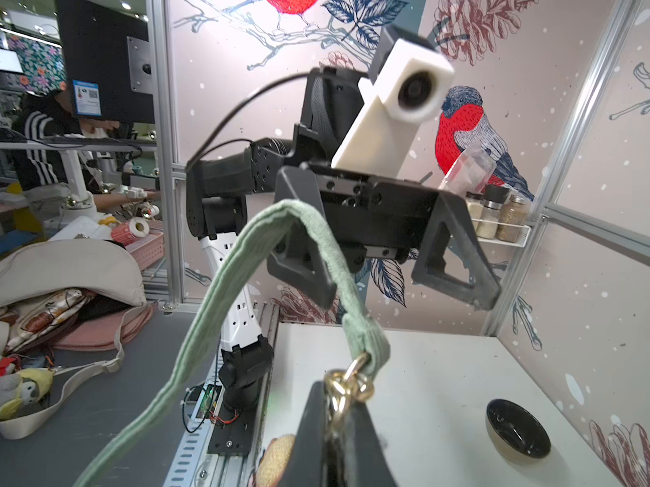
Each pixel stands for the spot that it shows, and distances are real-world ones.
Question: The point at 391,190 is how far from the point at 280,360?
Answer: 602mm

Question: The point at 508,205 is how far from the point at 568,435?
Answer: 513mm

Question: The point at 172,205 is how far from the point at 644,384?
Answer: 1125mm

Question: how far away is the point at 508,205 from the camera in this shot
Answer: 698mm

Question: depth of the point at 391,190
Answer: 189mm

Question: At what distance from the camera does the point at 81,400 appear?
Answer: 532mm

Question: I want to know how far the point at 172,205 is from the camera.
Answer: 716mm

